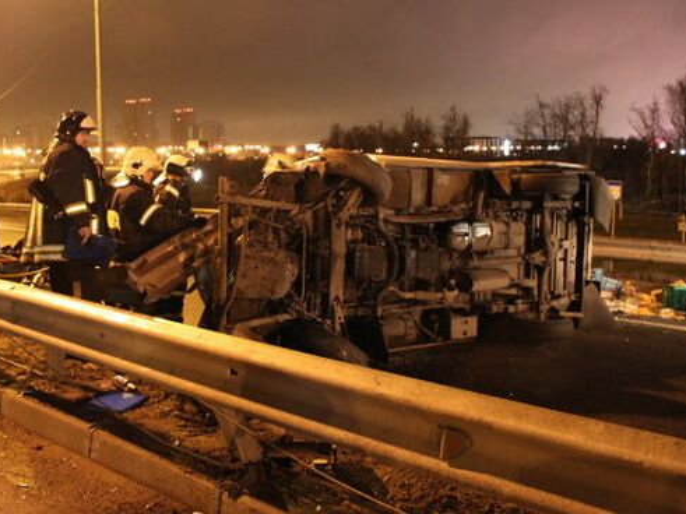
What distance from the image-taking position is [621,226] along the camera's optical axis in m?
30.8

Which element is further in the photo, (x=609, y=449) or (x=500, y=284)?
(x=500, y=284)

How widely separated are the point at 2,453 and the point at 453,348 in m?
5.01

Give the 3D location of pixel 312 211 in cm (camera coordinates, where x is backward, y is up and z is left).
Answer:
(-671, 39, 27)

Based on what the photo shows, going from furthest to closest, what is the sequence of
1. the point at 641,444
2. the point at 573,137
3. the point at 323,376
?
the point at 573,137
the point at 323,376
the point at 641,444

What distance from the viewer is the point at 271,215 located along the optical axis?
21.0 feet

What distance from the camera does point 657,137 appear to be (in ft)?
142

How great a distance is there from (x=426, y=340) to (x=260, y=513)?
4.81 meters

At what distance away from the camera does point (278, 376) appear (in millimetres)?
3271

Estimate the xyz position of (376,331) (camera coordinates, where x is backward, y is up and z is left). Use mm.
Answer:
(-7296, -702, -313)

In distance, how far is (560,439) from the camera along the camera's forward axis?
7.95 ft

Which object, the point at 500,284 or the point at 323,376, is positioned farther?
the point at 500,284

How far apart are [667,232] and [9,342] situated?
26.4 meters

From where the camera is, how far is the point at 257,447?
369cm

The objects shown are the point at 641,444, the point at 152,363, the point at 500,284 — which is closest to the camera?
the point at 641,444

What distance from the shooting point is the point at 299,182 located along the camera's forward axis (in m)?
6.72

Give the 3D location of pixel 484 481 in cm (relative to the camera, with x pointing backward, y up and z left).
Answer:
(-261, -75, -47)

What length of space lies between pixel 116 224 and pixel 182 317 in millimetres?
989

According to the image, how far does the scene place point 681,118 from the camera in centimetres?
4186

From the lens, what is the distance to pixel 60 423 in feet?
14.3

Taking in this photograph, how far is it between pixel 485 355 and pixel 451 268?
0.97m

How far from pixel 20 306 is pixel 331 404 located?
2.67 metres

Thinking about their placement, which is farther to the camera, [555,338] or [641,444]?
[555,338]
